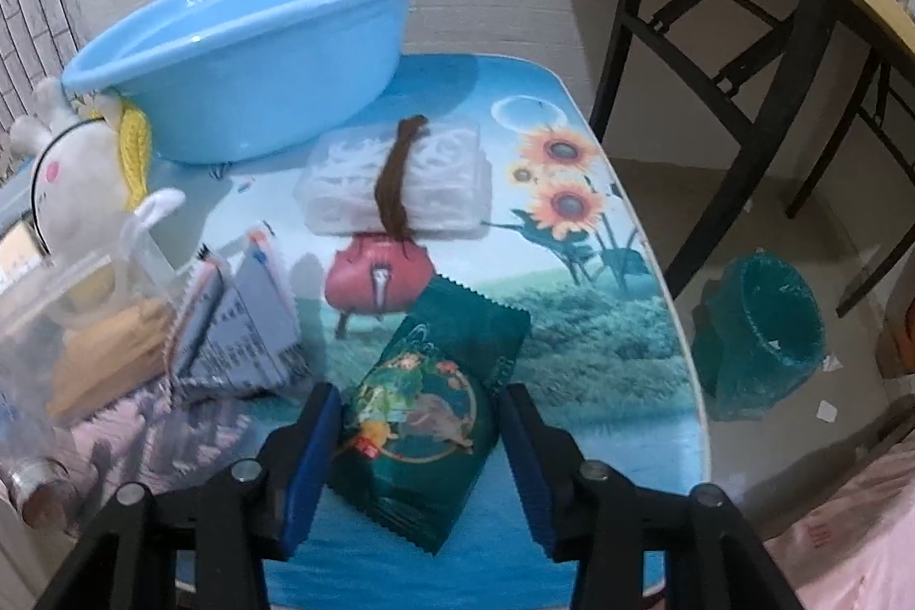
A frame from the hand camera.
distance camera to the green snack packet (inches) ... 4.2
the green snack packet_width (inches) ... 1.7
